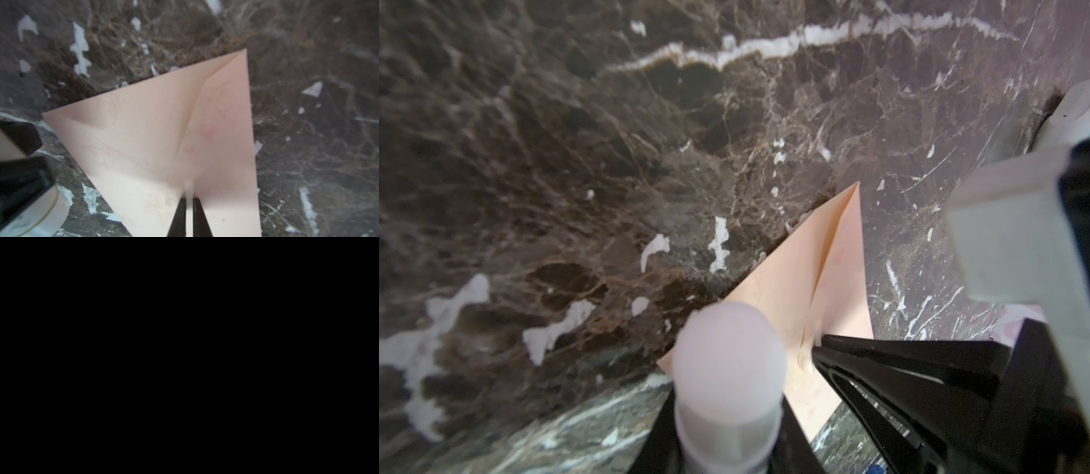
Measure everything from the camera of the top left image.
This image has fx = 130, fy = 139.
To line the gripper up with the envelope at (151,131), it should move 0.7 in to the left and 1.9 in up.
